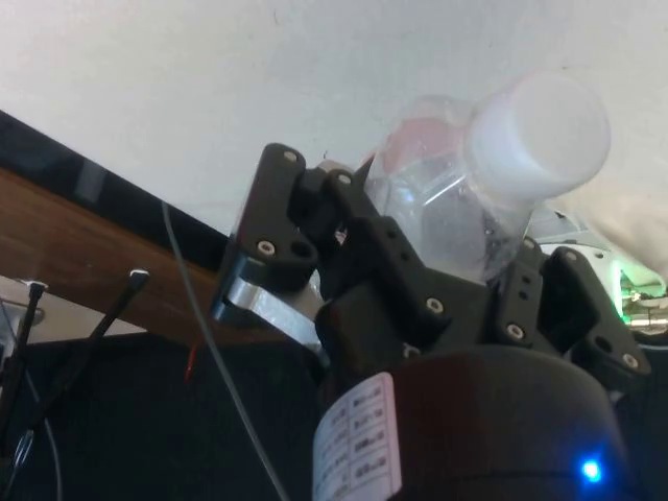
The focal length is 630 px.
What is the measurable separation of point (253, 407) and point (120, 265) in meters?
0.465

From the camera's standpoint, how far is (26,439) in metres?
0.897

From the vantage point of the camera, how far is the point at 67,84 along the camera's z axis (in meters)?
0.537

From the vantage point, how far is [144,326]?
1.367 meters

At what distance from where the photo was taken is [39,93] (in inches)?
21.79

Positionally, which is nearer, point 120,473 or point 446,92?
point 446,92

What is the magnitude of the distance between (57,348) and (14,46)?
53.79 inches

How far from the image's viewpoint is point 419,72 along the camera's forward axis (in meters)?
0.477

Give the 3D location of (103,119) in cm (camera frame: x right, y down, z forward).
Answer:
(-21.1, -12.9, 58.0)

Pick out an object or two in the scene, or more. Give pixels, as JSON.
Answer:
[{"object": "bottle", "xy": [470, 199]}]

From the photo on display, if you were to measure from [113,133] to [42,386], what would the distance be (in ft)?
4.340

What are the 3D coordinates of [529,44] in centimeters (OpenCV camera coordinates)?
(13.3, -14.9, 43.9)

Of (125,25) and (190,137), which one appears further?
(190,137)

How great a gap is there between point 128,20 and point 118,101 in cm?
10.8

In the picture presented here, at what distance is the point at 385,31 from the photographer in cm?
44.2

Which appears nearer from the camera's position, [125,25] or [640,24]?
[640,24]

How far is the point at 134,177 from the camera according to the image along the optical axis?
2.217ft

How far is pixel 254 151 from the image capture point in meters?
0.604
